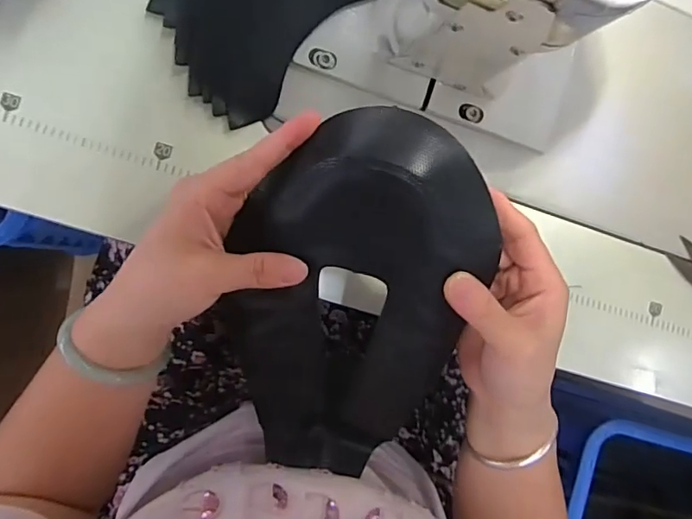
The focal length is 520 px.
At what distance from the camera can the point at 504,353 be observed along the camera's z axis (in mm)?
277

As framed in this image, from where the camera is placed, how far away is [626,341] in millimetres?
418

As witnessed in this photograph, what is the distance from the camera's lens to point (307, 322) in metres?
0.30

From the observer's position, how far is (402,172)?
25.1cm

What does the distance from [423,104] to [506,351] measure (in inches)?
7.49

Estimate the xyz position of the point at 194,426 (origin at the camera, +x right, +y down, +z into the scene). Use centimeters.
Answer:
(-14.2, 15.7, 49.2)

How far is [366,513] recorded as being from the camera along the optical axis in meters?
0.31

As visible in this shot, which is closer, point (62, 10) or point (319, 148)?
point (319, 148)

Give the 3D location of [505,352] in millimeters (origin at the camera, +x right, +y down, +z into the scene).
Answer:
(85, 50, 277)

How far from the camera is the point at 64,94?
13.78 inches

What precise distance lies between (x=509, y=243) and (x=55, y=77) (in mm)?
313

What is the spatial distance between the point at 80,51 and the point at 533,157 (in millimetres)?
330

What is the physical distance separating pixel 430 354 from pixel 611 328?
19.1 cm

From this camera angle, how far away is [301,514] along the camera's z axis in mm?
301

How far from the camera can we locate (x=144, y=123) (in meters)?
0.35

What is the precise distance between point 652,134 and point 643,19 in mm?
87

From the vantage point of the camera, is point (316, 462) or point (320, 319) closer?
point (320, 319)

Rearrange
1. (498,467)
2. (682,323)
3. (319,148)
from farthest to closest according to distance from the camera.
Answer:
(682,323) > (498,467) > (319,148)

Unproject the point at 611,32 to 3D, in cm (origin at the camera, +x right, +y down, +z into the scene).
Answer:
(20.2, -17.3, 39.1)

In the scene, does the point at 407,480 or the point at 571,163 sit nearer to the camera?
the point at 571,163

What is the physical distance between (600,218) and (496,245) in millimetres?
179

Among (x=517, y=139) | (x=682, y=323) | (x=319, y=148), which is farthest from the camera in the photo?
(x=682, y=323)

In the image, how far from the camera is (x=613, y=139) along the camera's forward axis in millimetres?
398
